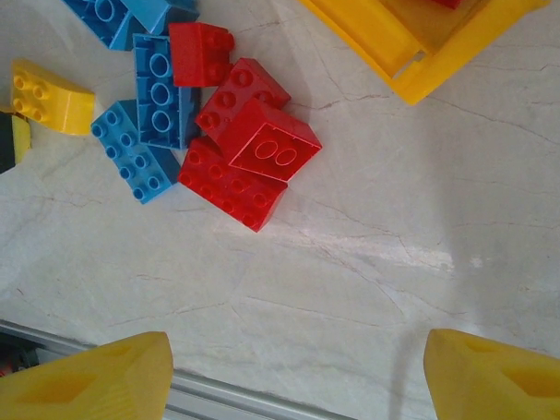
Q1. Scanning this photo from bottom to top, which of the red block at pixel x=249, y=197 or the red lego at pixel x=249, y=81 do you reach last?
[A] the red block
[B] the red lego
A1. [B] the red lego

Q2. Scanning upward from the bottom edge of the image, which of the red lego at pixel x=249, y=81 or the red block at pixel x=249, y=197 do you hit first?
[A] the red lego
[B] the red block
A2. [B] the red block

